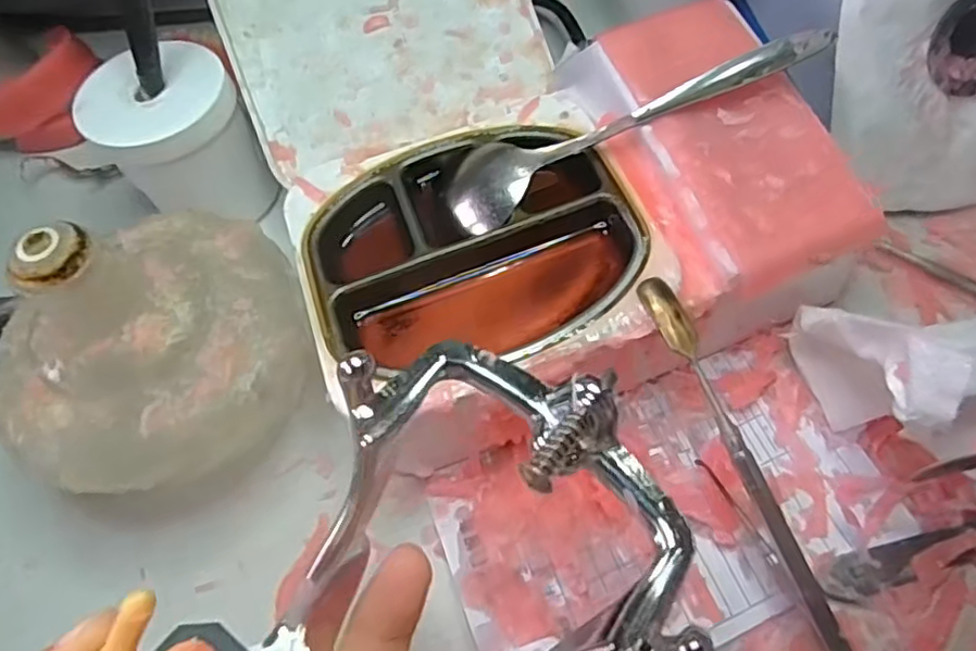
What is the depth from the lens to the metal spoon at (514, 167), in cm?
25.0
